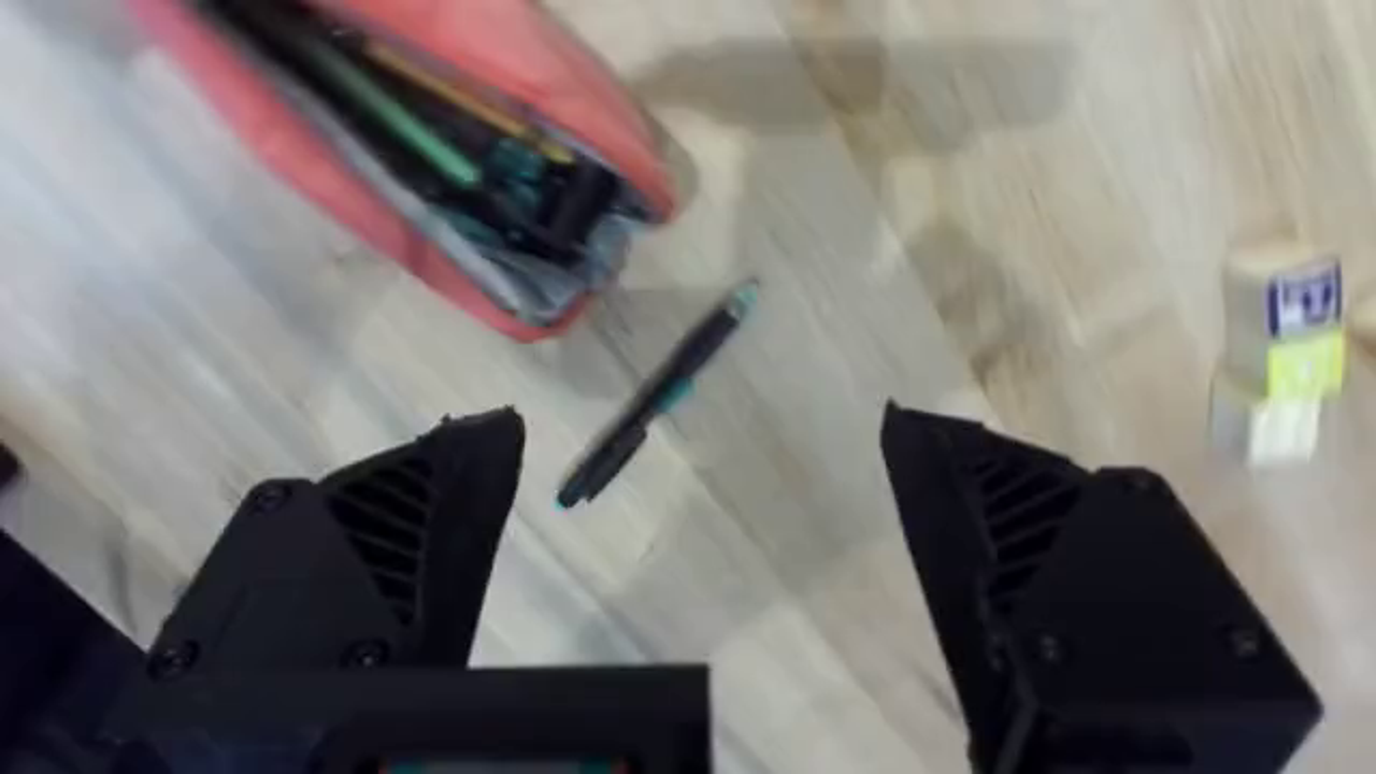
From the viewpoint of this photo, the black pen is 0.36 m away.
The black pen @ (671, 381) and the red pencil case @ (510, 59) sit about 0.16 m from each other.
